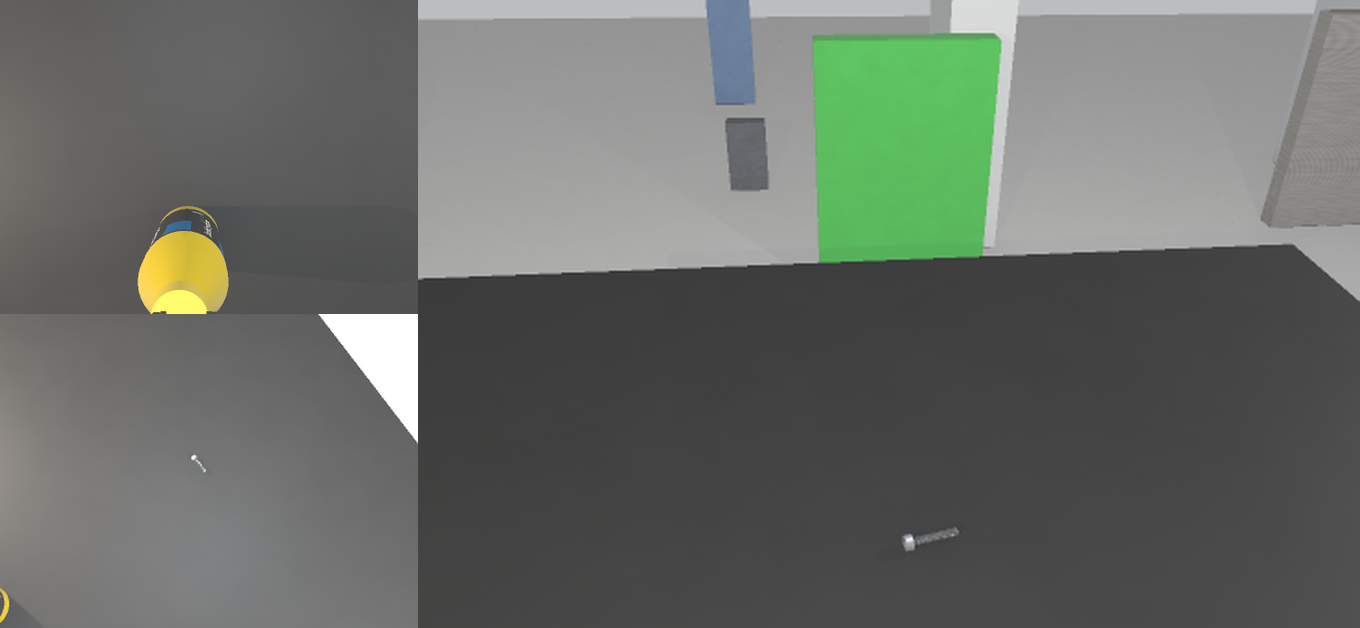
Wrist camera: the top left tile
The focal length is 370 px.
[request] does the bottle near (x=184, y=268) sit closer to the lens than the spot at (x=131, y=304) does
[reply] yes
[request] Quick one: depth of the spot at (x=9, y=148)?
[reply] 34.9 cm
[request] depth from camera for the spot at (x=312, y=101)
[reply] 35.6 cm
